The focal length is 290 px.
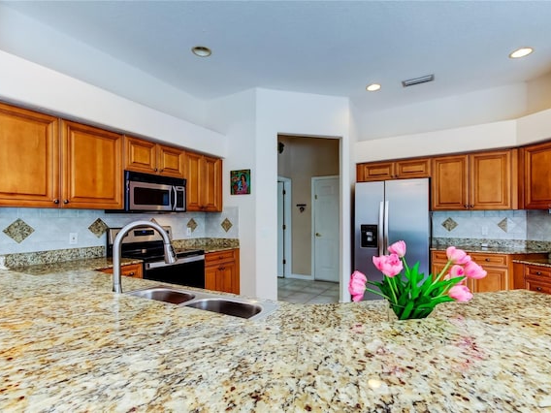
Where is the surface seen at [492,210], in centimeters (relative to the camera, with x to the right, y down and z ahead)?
(268, 5, 367)

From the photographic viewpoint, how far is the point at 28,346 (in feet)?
2.11

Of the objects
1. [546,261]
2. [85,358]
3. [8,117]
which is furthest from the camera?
[546,261]

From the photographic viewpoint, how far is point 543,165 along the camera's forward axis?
3096 mm

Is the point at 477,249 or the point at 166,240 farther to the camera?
the point at 477,249

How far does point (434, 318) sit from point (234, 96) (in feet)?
11.8

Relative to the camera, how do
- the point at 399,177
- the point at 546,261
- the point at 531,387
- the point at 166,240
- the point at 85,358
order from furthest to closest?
the point at 399,177
the point at 546,261
the point at 166,240
the point at 85,358
the point at 531,387

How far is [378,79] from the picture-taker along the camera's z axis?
3.43 metres

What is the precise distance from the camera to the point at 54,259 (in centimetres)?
247

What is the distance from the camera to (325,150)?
5.59 metres

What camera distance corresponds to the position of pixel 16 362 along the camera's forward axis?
57 cm

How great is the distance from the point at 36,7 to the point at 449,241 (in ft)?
15.9

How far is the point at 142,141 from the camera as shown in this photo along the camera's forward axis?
115 inches

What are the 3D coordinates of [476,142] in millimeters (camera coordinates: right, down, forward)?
(2366, -748, 3480)

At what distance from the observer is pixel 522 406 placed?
17.0 inches

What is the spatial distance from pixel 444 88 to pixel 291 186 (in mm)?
3080

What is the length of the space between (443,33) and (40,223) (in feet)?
12.4

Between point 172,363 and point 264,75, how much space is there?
3.26 m

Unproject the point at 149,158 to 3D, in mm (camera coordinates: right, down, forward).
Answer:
(-1287, -492, 2990)

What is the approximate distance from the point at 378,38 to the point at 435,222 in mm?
2538

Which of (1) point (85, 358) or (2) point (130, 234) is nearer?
(1) point (85, 358)

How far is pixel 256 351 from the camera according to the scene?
610 millimetres
